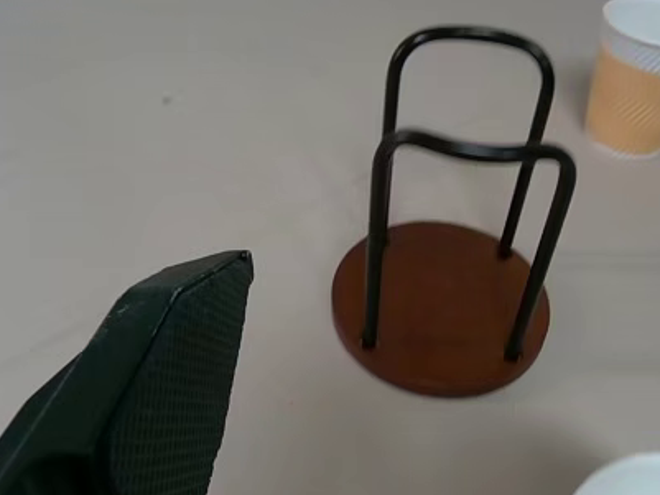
Which of these two is further from the camera: point (313, 293), point (320, 145)?
=> Point (320, 145)
Point (438, 222) and point (432, 341): which of them is farther from the lens?
=> Point (438, 222)
For this image, determine the depth of point (112, 367). Report lengths in centimetres. No need to be exact. Write numbers in words.
=> Seven centimetres
Say the depth of point (576, 129). Report lengths in centimetres. No need to be exact. Write numbers in words.
=> Forty-three centimetres
What distance is there between point (576, 129) and point (313, 293), in centimetres? No need to be exact. Write numbers in words.
=> Twenty-three centimetres
